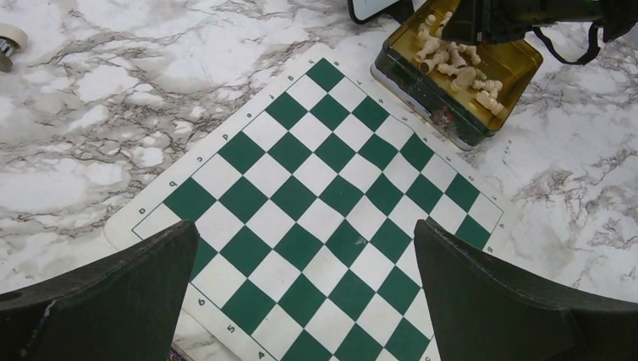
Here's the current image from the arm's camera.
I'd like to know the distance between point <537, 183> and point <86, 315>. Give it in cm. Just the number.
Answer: 52.5
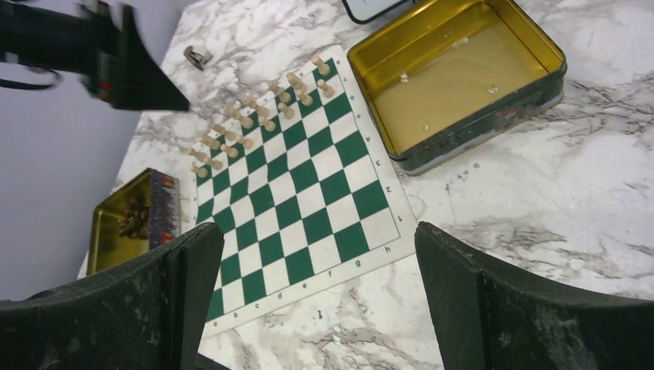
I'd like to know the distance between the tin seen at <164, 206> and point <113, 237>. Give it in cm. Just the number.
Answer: 16.7
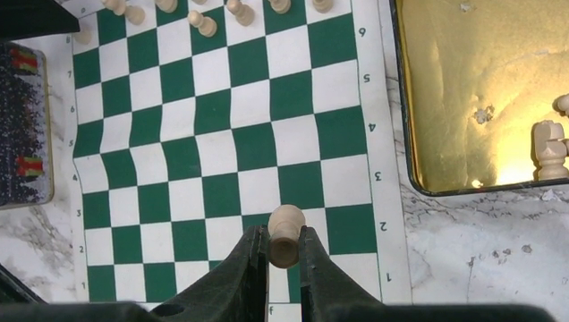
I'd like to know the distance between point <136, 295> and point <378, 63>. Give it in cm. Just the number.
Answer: 30.3
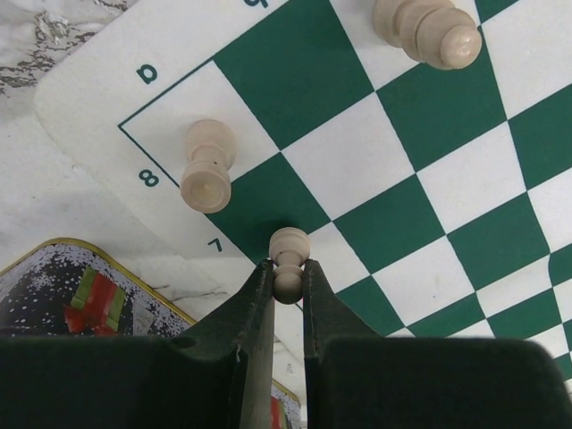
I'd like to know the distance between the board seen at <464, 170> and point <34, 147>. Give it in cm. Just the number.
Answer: 14.9
